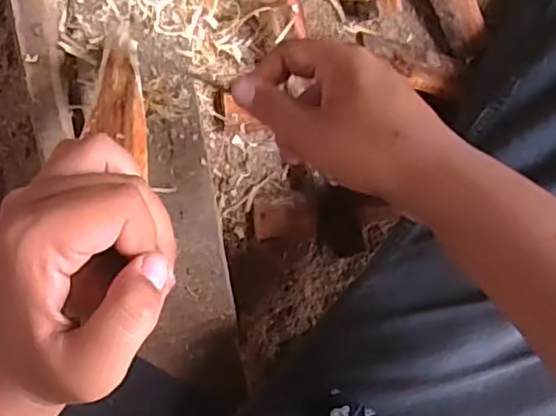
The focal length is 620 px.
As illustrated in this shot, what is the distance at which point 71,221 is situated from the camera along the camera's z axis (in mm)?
237

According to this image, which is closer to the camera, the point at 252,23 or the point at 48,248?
the point at 48,248

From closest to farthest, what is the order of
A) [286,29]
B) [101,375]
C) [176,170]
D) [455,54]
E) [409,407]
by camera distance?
[101,375]
[409,407]
[176,170]
[286,29]
[455,54]

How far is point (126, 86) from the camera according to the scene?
0.38 metres

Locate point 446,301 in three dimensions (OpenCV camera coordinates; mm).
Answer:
(108, 61, 420)

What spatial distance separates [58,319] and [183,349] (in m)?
0.22

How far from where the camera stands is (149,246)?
0.854 ft

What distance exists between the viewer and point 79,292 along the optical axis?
0.25 meters

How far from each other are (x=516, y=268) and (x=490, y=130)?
25.2cm

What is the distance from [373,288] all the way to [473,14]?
0.33 meters

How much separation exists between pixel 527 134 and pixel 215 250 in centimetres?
26.1

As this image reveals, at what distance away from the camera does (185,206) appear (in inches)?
17.82

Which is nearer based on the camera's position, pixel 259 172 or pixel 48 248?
pixel 48 248

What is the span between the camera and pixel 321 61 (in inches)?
13.97

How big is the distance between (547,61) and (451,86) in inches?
3.27

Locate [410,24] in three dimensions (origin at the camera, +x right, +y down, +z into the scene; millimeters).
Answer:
(131, -184, 636)

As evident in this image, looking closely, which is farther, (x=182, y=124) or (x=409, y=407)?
(x=182, y=124)

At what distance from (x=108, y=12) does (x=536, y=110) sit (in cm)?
34.7

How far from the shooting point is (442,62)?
610mm

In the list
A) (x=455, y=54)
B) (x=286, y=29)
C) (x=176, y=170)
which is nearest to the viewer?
(x=176, y=170)

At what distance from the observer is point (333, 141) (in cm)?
33.7

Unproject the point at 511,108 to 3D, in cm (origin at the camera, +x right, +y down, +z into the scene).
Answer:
(19.2, -8.2, 53.8)

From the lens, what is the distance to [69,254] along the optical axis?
24.0 cm
